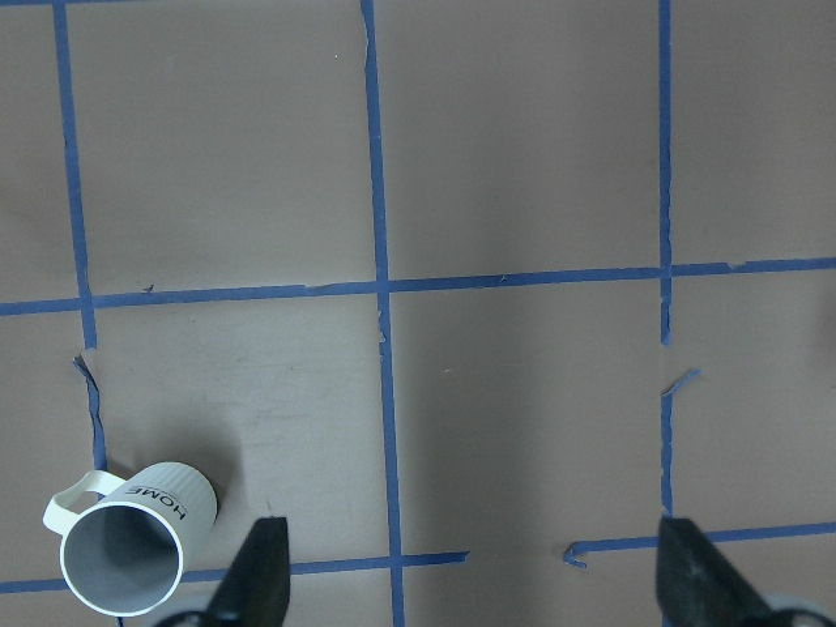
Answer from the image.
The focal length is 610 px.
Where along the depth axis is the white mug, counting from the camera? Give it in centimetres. around 47.4 centimetres
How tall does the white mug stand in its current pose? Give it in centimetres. around 9.6 centimetres
